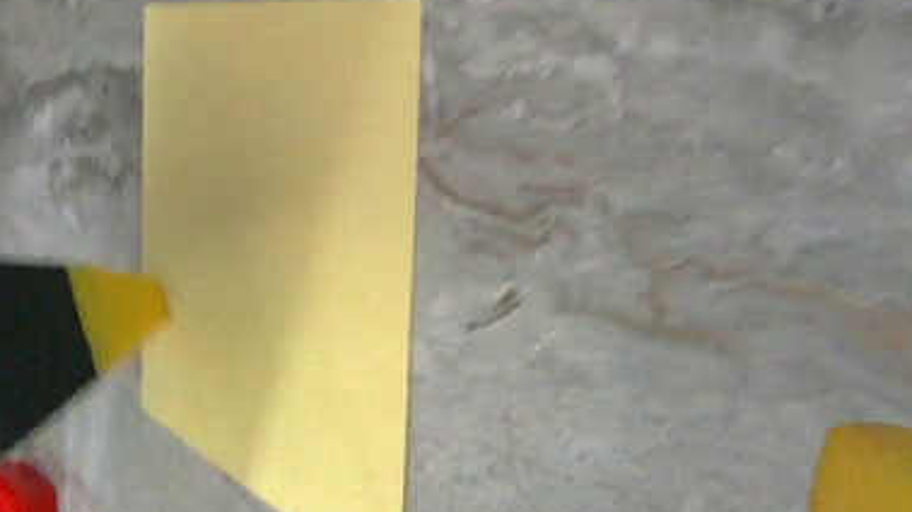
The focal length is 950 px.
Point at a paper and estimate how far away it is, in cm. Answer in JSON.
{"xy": [281, 105], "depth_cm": 34.3}
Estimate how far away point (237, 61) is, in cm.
36.6
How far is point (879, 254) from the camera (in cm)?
17.8
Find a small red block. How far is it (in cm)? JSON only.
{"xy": [22, 498], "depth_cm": 54.0}
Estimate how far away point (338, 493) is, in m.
0.32
